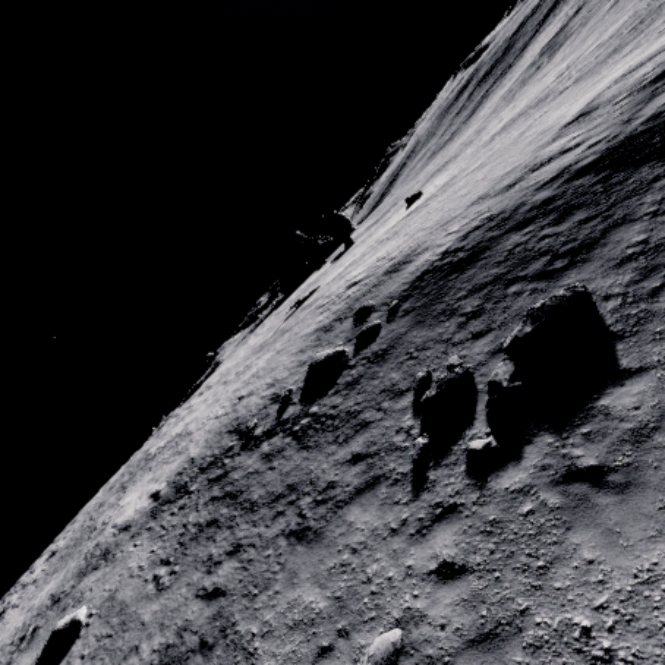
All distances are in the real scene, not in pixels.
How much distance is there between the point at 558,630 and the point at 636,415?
3.15m

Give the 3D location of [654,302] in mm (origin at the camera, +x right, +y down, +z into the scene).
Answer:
(5728, -537, 7833)

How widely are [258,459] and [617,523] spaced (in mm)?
10793

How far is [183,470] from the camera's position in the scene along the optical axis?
19228mm

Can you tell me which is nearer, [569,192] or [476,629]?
[476,629]

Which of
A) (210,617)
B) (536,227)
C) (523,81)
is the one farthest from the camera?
(523,81)

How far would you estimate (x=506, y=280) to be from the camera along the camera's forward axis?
12.2m

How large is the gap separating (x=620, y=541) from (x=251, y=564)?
774 cm

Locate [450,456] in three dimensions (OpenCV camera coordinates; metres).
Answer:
(2.26, 2.33, 8.78)

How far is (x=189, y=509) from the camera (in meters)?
15.4

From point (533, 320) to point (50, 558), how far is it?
96.0ft

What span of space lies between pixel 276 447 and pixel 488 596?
9.03 meters

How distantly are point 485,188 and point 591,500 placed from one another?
52.9ft

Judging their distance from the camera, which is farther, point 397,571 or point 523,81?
point 523,81

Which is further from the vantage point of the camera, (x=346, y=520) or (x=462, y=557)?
(x=346, y=520)

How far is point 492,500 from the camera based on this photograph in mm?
7335

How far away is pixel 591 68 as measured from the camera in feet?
76.4

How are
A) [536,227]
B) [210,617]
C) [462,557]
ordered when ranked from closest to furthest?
[462,557], [210,617], [536,227]

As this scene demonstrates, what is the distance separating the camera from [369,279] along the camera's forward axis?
69.3 feet

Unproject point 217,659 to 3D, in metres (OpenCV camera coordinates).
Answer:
(-2.05, 5.98, 9.02)

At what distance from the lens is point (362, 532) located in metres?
8.92

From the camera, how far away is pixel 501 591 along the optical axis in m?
6.16

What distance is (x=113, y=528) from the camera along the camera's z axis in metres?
19.9
